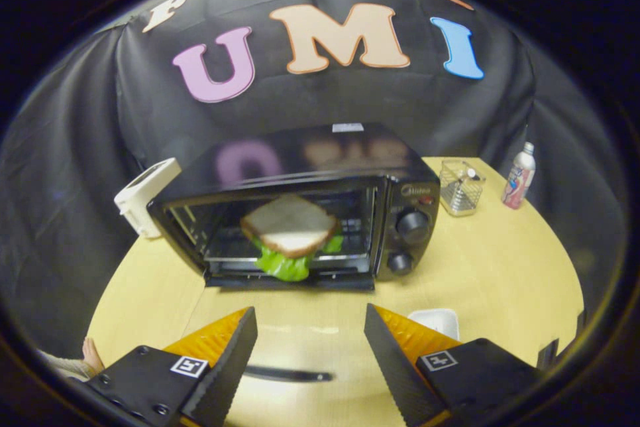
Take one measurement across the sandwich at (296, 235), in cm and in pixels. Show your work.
Real size ≈ 10.9 cm
Edge pixels: (261, 253), (334, 217)
Size in pixels = √((334 - 261)² + (253 - 217)²) = 81 px
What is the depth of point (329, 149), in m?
0.247
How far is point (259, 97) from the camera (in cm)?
52.1
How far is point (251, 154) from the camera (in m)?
0.274
